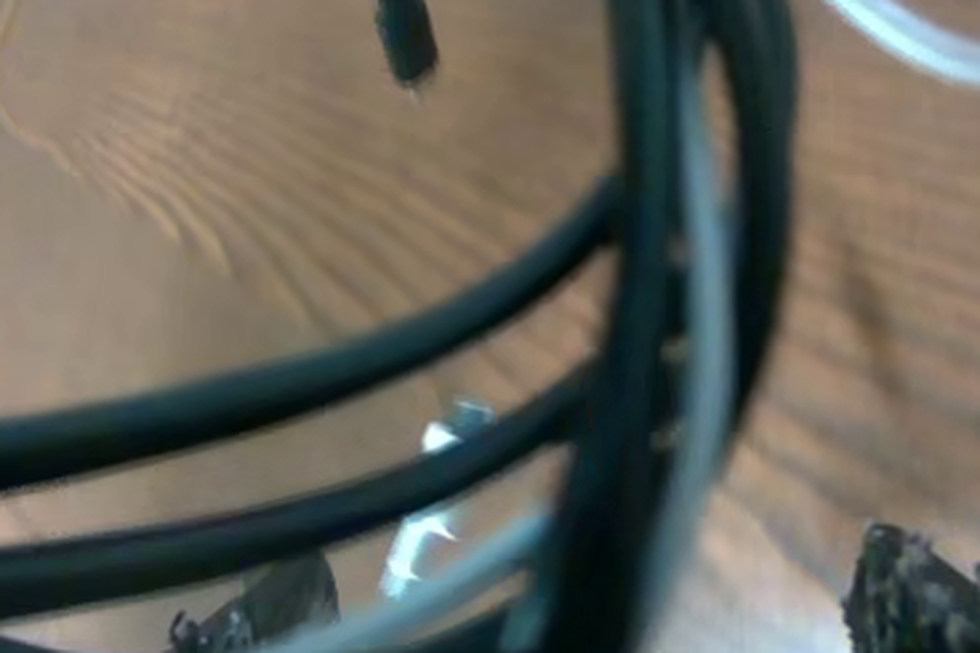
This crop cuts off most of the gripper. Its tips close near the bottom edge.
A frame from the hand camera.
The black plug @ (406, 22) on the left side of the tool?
Yes
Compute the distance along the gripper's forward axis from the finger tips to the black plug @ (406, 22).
11.5 inches
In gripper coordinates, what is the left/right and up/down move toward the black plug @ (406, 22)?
2.7 inches to the left and 1.3 inches up
